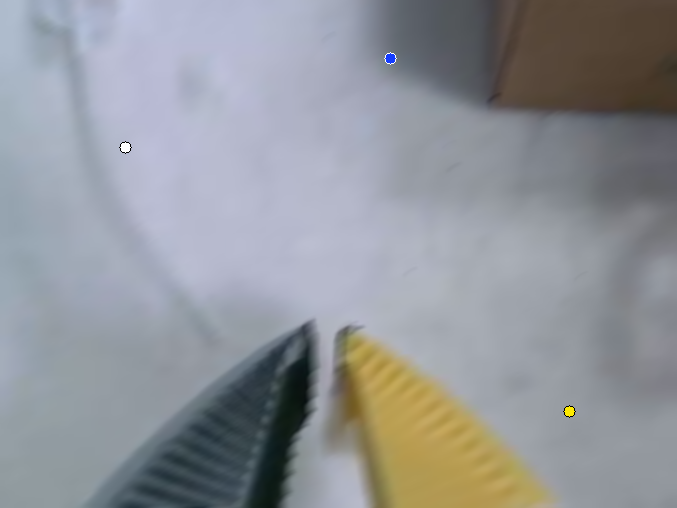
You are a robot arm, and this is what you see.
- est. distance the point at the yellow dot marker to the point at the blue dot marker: 0.119 m
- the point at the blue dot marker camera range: 0.183 m
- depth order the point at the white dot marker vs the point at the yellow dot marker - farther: The point at the white dot marker
